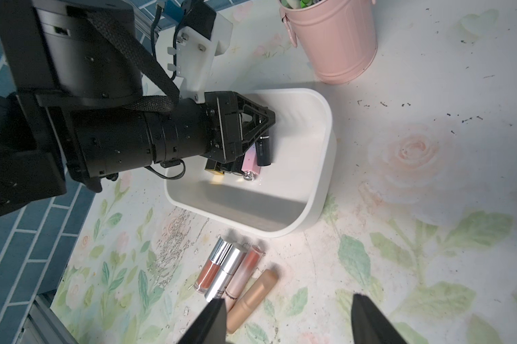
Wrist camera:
> If we only count the gripper's forward direction, how far is the pink gloss tube at (246, 267) from the fingertips (mm)? Return JSON.
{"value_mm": 152}
> How close are the fingertips to the beige tube at (260, 289), distance-wise (mm)? Return JSON.
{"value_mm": 199}
> How far left or right of the fingertips is the pink gloss tube at (246, 267) (mm)? Return JSON. Count right as positive.
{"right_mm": -48}
